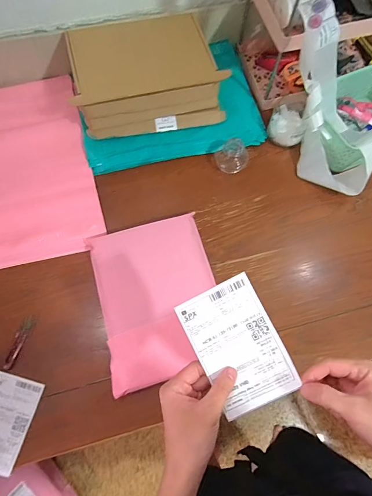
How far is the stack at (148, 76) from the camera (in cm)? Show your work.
Edge pixels: (75, 93), (231, 73)
True span ≈ 37.9 cm
Span in pixels = √((231 − 75)² + (93 − 73)²) = 157 px
Focal length ≈ 330 px
Distance from the camera = focal length × true span ÷ span in pixels = 330 × 37.9 ÷ 157 = 79.7 cm
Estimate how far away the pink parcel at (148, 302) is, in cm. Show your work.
Edge pixels: (143, 224), (169, 378)
True span ≈ 31.1 cm
Span in pixels = √((169 − 143)² + (378 − 224)²) = 156 px
Distance from the camera = focal length × true span ÷ span in pixels = 330 × 31.1 ÷ 156 = 65.8 cm
